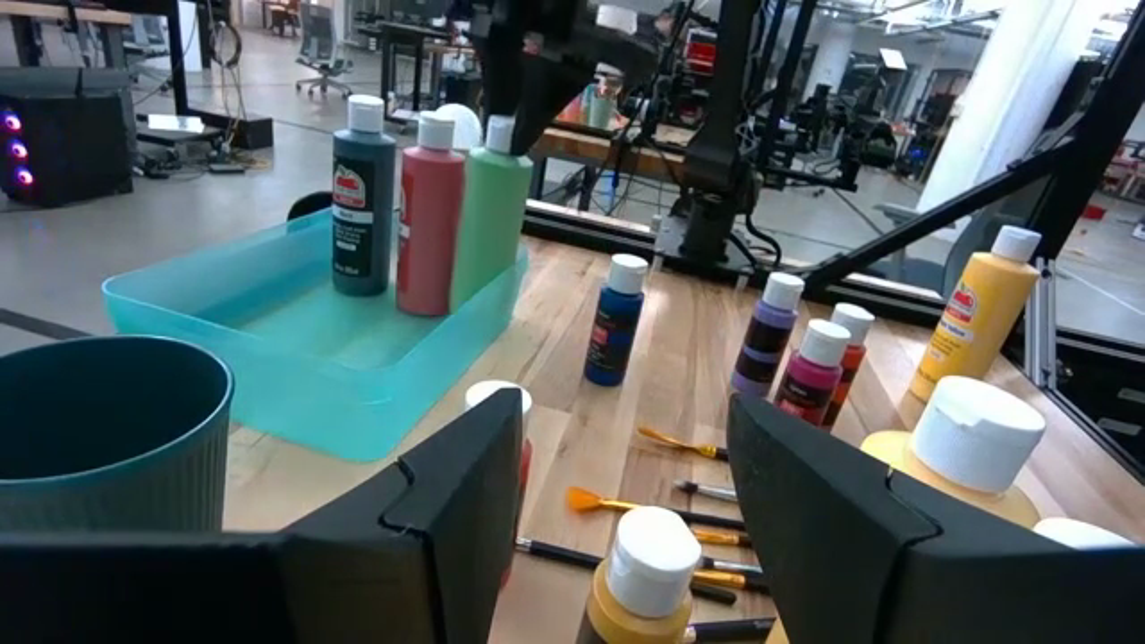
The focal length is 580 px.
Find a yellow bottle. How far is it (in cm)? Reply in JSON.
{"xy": [988, 301], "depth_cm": 49.7}
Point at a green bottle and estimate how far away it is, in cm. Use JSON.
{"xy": [498, 172], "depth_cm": 44.4}
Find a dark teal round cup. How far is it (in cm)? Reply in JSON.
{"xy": [113, 401], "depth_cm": 21.8}
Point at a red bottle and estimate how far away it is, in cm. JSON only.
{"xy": [432, 161], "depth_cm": 45.0}
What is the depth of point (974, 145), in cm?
296.7
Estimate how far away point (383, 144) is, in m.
0.471
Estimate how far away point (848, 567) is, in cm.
6.7
